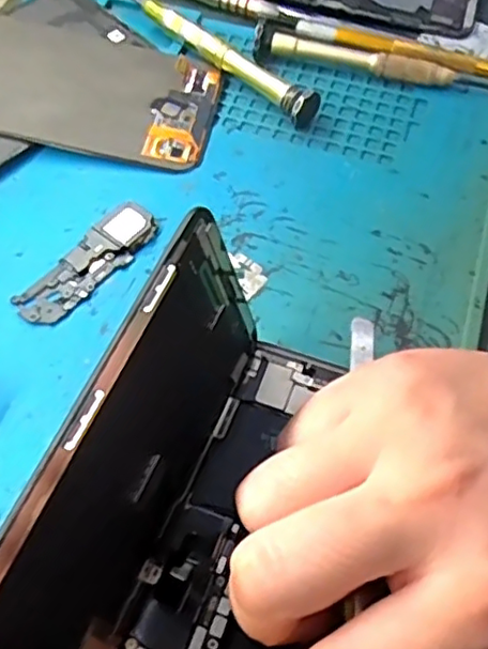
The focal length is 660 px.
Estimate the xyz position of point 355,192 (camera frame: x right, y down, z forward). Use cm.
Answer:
(4.7, -5.5, 28.2)

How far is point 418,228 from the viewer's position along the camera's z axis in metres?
0.271

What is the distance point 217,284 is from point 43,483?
8.3 centimetres

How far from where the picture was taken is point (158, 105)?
30.0cm

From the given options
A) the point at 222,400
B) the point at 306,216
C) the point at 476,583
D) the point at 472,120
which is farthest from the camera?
the point at 472,120

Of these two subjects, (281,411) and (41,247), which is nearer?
(281,411)

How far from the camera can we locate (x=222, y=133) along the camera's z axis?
299 mm

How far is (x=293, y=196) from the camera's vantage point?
0.918 ft

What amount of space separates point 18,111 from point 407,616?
0.250 meters

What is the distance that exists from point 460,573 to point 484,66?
0.252 metres

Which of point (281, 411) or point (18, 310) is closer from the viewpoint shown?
point (281, 411)

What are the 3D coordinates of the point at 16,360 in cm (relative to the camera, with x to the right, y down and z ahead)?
(-8.2, 1.3, 23.7)

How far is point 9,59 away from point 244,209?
0.421 ft

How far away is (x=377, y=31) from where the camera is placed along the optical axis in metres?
0.333

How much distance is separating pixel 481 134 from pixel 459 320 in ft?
0.326

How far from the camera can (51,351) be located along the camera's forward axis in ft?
0.786

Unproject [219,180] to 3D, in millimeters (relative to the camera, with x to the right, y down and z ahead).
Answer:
(-10, -61, 284)

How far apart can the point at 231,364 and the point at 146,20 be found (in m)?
0.199

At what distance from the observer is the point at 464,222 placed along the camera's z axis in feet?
0.897

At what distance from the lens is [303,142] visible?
0.978 feet

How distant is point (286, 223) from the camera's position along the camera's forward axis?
27.3 cm

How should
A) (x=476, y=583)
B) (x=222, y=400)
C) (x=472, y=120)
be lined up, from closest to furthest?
(x=476, y=583), (x=222, y=400), (x=472, y=120)
